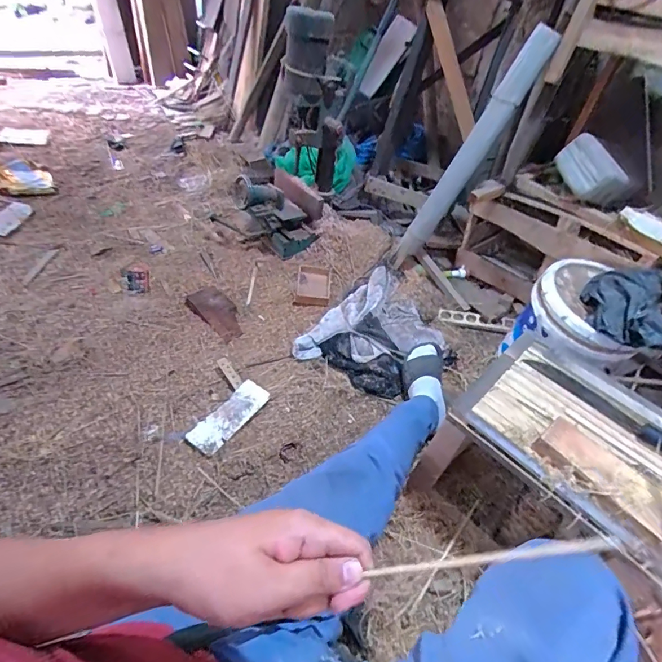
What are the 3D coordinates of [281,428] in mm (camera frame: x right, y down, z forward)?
(-127, 251, 1085)

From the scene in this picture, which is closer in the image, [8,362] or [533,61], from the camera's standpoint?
[8,362]

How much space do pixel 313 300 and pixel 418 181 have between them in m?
1.150

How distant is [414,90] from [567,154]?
802mm

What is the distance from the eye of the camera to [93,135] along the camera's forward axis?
2.143m

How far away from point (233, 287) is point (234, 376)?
14.25 inches

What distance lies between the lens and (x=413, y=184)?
2209 mm

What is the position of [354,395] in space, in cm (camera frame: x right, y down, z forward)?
(6.6, 18.0, 119.0)

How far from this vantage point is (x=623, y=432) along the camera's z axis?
31.05 inches

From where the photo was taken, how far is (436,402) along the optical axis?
106.5cm

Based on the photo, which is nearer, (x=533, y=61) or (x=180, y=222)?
(x=533, y=61)

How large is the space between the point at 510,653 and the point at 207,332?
3.524 ft

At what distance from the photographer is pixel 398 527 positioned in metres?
0.939

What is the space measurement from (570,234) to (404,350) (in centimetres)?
61.9

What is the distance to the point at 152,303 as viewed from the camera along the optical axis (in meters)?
1.352

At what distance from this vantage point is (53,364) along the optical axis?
42.61 inches

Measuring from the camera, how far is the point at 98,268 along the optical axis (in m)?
1.401

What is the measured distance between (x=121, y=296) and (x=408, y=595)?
1.146m

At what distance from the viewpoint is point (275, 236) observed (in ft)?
4.991

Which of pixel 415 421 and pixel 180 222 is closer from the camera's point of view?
pixel 415 421

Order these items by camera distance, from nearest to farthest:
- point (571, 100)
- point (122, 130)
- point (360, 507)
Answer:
point (360, 507) < point (571, 100) < point (122, 130)

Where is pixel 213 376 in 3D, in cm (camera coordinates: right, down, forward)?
(-32.4, 12.6, 117.0)

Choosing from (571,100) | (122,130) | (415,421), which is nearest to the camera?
(415,421)
